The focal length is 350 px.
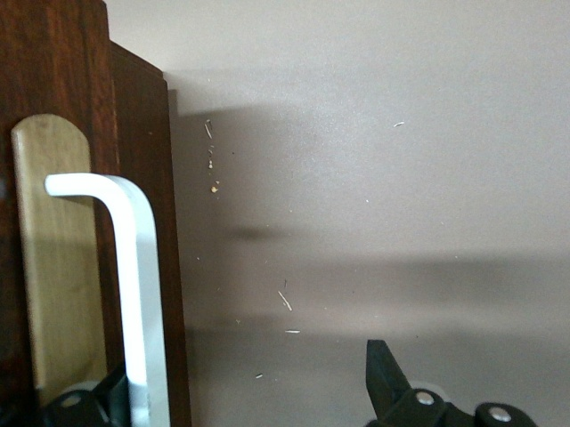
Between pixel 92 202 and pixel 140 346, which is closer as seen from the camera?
pixel 140 346

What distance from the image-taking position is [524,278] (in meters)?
0.219

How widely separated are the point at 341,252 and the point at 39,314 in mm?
179

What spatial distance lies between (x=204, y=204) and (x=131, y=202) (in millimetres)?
156

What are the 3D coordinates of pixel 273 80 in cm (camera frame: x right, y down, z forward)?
(-1.0, -9.8, 24.7)

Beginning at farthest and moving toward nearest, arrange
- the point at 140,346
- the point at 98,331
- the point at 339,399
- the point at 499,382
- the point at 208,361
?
the point at 208,361, the point at 339,399, the point at 499,382, the point at 98,331, the point at 140,346

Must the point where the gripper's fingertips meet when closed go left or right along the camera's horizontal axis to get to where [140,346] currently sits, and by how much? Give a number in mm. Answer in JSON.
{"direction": "left", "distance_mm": 39}

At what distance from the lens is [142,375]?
0.378 feet

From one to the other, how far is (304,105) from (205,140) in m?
0.080

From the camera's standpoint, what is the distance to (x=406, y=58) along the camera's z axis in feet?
0.736

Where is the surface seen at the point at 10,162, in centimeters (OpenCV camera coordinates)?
(-9.4, -1.9, 11.6)

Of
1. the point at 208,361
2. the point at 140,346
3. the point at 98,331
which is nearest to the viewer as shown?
the point at 140,346

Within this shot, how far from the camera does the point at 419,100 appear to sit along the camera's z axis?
0.738 feet

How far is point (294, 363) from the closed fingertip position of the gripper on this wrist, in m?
0.111

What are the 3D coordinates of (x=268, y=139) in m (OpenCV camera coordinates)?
(-0.014, -0.057, 0.252)

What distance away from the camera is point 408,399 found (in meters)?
0.103

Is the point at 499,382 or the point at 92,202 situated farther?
the point at 499,382

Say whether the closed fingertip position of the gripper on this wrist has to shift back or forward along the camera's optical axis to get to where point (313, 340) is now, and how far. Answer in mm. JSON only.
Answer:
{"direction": "forward", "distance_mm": 93}

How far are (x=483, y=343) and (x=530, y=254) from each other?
0.217ft

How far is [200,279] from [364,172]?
15.2 cm

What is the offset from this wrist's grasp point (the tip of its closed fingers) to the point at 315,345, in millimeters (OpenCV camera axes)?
(31, 34, 93)

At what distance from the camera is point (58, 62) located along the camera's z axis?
0.434 ft

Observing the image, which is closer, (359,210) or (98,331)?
(98,331)

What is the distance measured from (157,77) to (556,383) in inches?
13.50

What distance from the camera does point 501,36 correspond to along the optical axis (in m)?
0.210

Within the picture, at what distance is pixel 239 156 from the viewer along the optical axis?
10.18 inches

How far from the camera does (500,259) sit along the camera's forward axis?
0.221 meters
